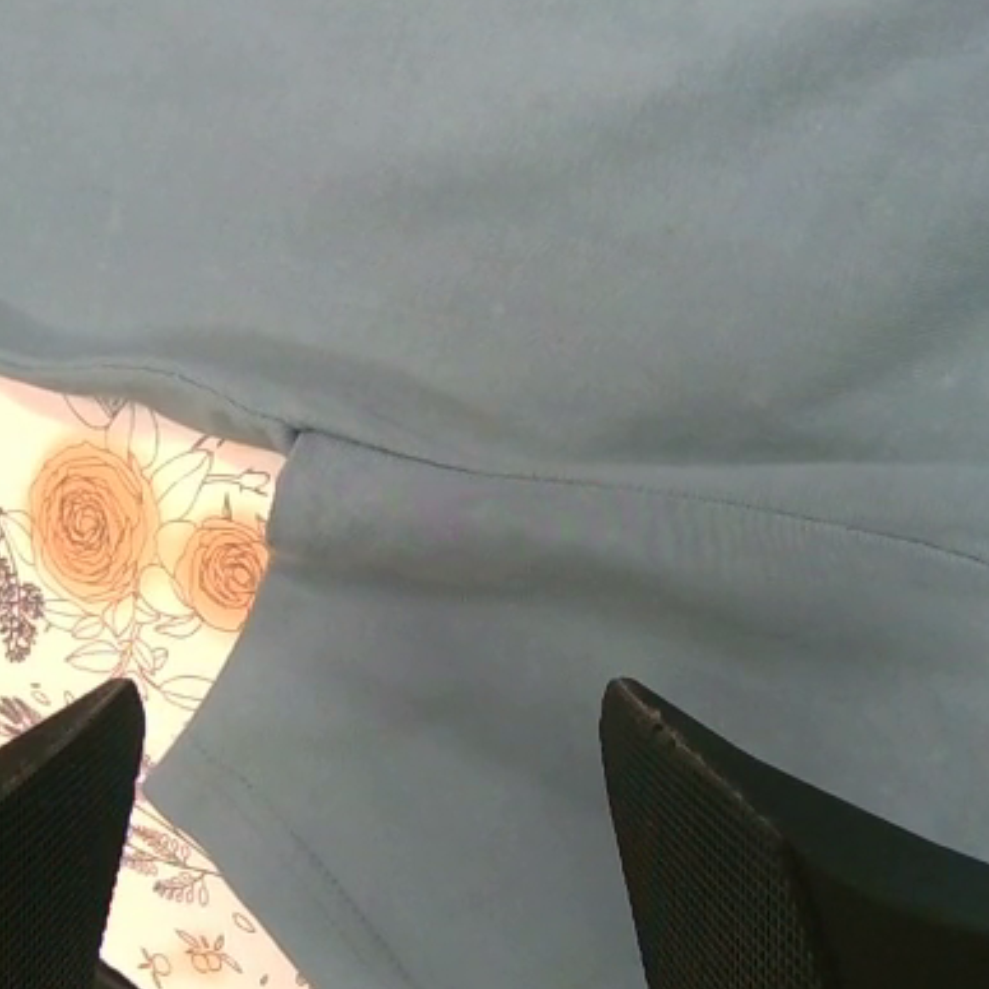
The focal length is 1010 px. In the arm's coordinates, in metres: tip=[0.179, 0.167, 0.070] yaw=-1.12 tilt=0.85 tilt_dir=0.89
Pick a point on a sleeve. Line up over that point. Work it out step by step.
Sleeve: at (442, 765)
Where the gripper would land: (501, 633)
Offset right in the picture ≈ -0.012 m
Offset up in the picture ≈ -0.030 m
Picture right, in the arm's axes = (cos(yaw), sin(yaw)) = (cos(-1.12), sin(-1.12)) = (0.436, -0.900)
Picture up, in the arm's axes = (-sin(yaw), cos(yaw)) = (0.900, 0.436)
Move = offset right * picture right + offset up * picture up = -0.012 * (0.436, -0.900) + (-0.030) * (0.900, 0.436) = (-0.032, -0.002) m
Goal = tip + move = (0.179, 0.167) + (-0.032, -0.002) = (0.147, 0.165) m
Distance to move = sqrt((-0.032)^2 + (-0.002)^2) = 0.032 m
Already lined up (within 0.02 m)? 0.032 >= 0.02, so no
